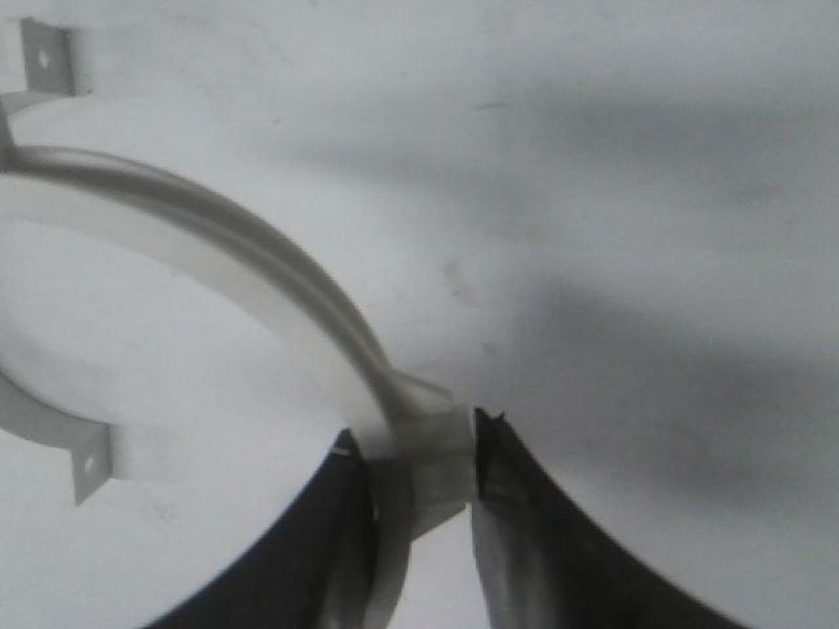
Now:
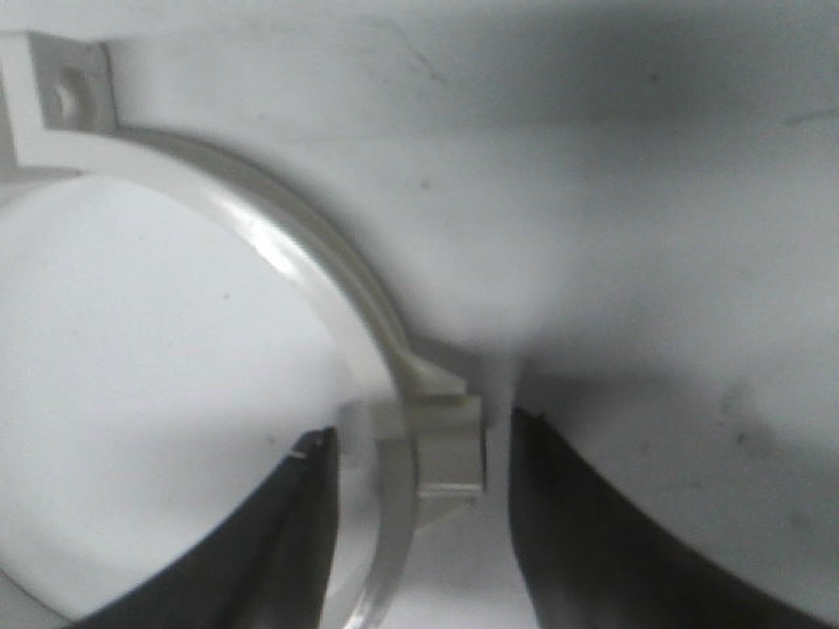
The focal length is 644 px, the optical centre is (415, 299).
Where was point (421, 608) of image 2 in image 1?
[256, 396]
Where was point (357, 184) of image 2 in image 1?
[234, 117]
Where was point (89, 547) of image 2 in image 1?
[42, 343]
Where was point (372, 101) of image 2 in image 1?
[247, 69]
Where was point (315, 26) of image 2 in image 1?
[216, 21]
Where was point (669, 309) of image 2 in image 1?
[411, 211]
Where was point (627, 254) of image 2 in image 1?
[388, 176]
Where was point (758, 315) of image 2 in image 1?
[459, 219]
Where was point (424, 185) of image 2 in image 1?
[274, 123]
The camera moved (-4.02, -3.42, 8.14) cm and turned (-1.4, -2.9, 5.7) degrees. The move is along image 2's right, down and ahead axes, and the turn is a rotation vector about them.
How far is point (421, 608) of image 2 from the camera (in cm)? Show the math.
Match in image 1: (256, 396)
Lens distortion: small
With the camera's turn undone = (256, 396) rotated by (1.4, 2.9, -5.7) degrees = (300, 393)
Shift in y = 393 − 608 = -215 px
Pixels from centre = 393 − 299 = 94 px
Depth = (focal length × move down − pixels from centre × move ahead) ÷ shift = (644 × (-3.42) − 94 × 8.14) ÷ (-215) = (-2202.48 − 765.16) ÷ (-215) = -2967.64 ÷ (-215) = 13.8 cm
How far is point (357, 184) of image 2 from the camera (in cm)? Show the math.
Match in image 1: (234, 117)
Lens distortion: small
With the camera's turn undone = (234, 117) rotated by (1.4, 2.9, -5.7) degrees = (250, 120)
Shift in x = 250 − 357 = -107 px
Pixels from centre = 250 − 415 = -165 px
Depth = (focal length × move right − pixels from centre × move ahead) ÷ shift = (644 × (-4.02) − (-165) × 8.14) ÷ (-107) = (-2588.88 − (-1343.1)) ÷ (-107) = -1245.78 ÷ (-107) = 11.6 cm
